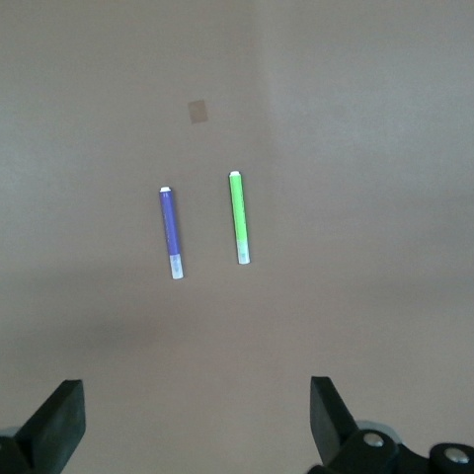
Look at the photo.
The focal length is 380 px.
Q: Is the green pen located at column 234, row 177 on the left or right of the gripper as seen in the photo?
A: right
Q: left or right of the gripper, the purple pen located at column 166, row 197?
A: left
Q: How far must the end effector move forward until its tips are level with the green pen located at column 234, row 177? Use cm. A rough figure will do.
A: around 39 cm
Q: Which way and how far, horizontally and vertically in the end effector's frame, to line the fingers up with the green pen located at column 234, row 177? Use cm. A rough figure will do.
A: 3 cm right / 12 cm up
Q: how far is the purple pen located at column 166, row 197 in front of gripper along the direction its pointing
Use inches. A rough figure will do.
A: around 15 in
